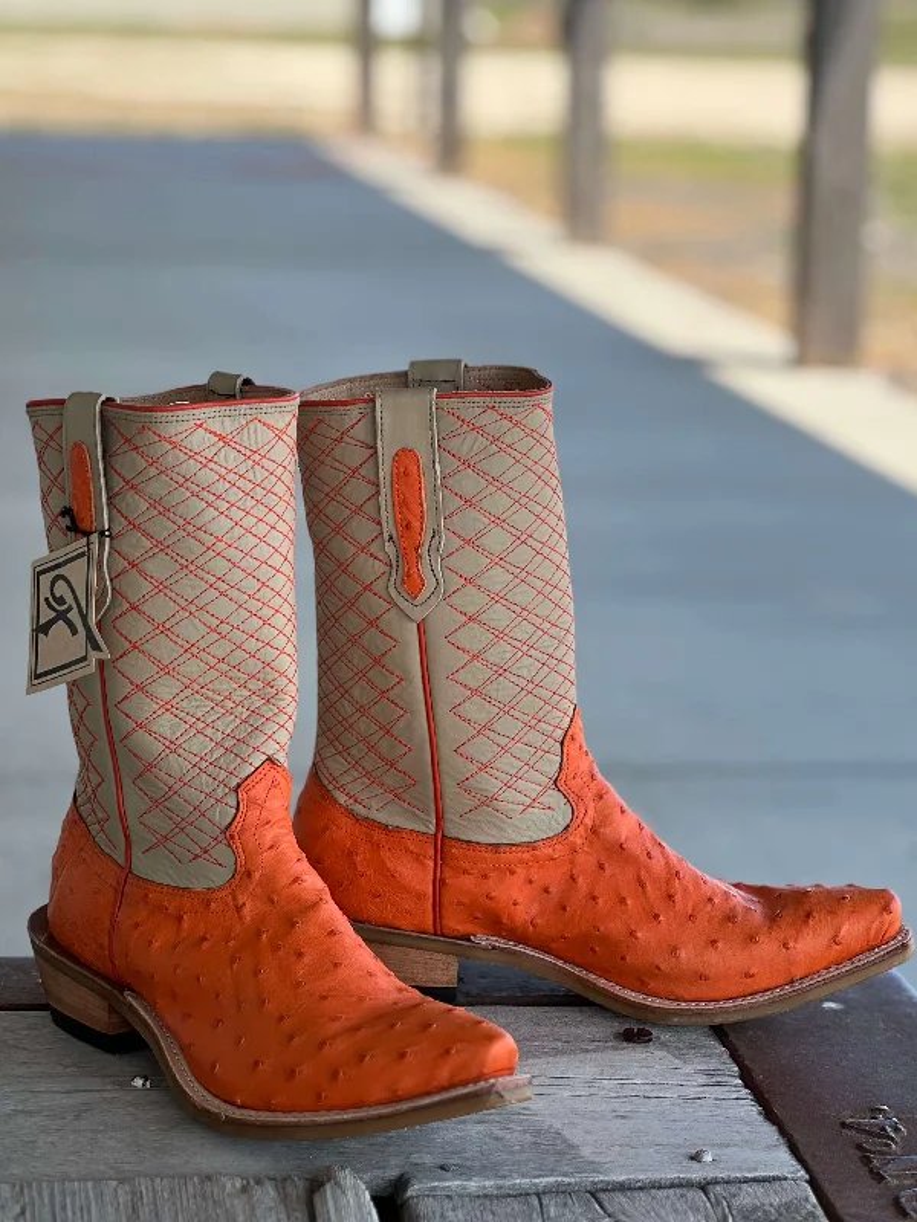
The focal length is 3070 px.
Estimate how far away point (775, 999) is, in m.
1.488
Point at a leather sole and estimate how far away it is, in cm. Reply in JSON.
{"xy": [130, 1013], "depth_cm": 143.5}
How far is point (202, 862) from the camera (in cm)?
142.8
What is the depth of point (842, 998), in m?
1.540
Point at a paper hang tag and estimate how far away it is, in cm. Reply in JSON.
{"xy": [64, 616], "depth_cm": 140.4}
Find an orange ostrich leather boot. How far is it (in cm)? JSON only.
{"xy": [213, 790], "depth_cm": 142.2}
